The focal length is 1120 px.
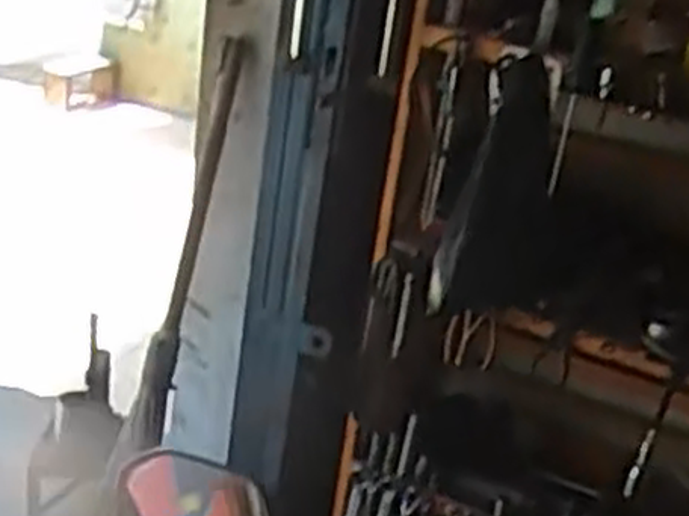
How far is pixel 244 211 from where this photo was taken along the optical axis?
1908 millimetres

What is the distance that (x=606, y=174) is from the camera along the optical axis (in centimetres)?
157.9

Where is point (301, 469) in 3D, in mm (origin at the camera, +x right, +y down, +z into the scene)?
(-71, 344, 1808)

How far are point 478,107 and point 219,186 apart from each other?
1.714 feet

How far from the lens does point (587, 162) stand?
1572 millimetres

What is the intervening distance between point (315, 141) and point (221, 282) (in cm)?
35.6

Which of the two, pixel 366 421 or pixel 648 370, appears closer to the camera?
pixel 648 370

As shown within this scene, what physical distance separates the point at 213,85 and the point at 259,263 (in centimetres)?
30.2

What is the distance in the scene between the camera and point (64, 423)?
216.5 cm

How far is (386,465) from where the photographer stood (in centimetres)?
174.7

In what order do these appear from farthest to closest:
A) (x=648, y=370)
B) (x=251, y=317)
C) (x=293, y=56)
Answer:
(x=251, y=317)
(x=293, y=56)
(x=648, y=370)

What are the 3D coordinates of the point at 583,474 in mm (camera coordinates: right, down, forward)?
(377, 346, 1820)

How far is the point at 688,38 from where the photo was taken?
4.967 ft

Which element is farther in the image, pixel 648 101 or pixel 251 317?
pixel 251 317

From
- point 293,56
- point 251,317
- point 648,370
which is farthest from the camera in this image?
point 251,317

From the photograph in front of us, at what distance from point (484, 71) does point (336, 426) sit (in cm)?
59.1

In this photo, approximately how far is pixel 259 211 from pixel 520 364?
0.495 metres

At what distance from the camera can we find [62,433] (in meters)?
2.135

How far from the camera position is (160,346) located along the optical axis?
2023mm

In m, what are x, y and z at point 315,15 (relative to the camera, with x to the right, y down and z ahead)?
(-0.047, -0.355, 1.676)

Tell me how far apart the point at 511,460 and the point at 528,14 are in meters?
0.726

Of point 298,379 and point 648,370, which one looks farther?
point 298,379

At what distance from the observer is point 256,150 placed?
1.876 m
